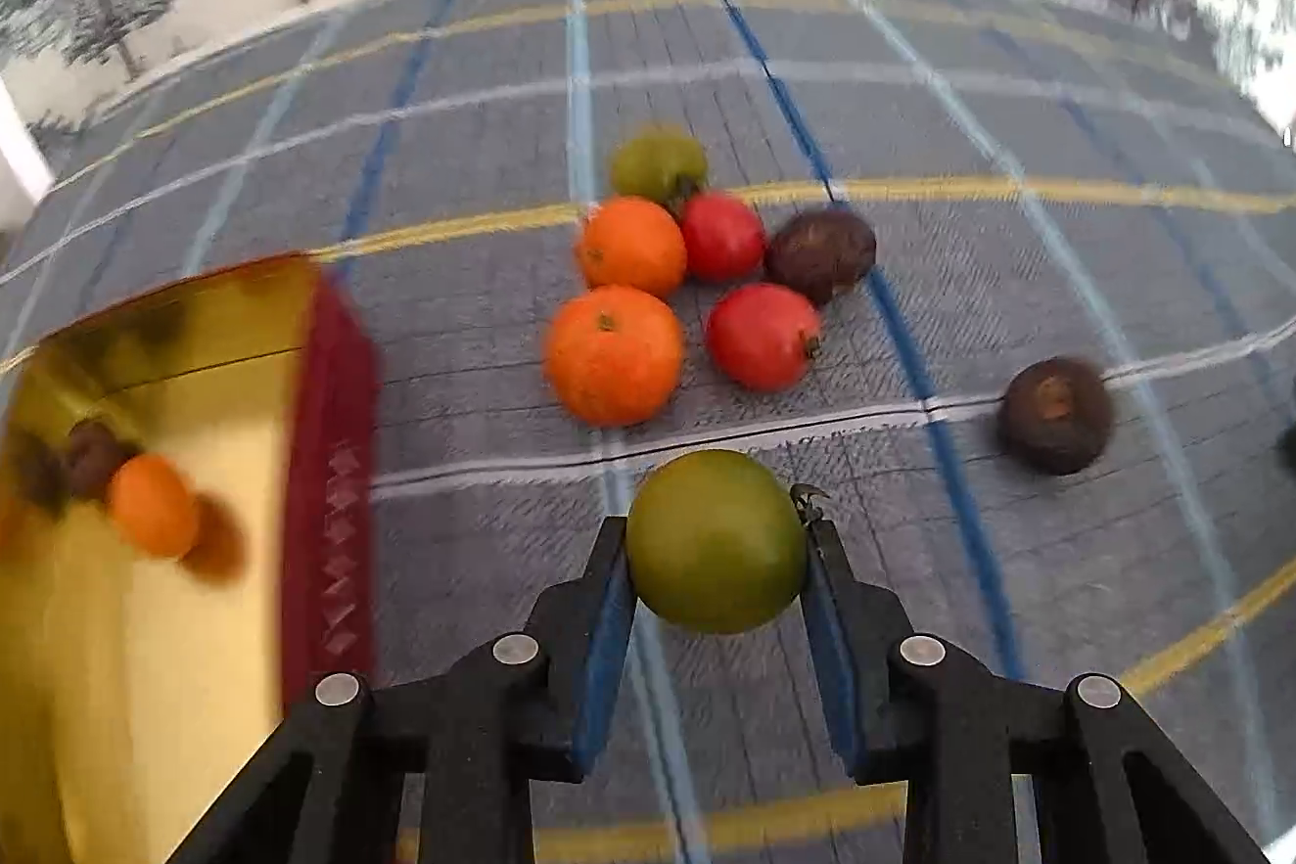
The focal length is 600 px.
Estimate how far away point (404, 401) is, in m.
0.180
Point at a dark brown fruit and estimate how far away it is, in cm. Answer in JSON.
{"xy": [823, 248], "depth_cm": 19.3}
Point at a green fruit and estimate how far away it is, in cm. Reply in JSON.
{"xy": [715, 535], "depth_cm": 10.6}
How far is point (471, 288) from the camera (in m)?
0.206
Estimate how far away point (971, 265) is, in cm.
22.7
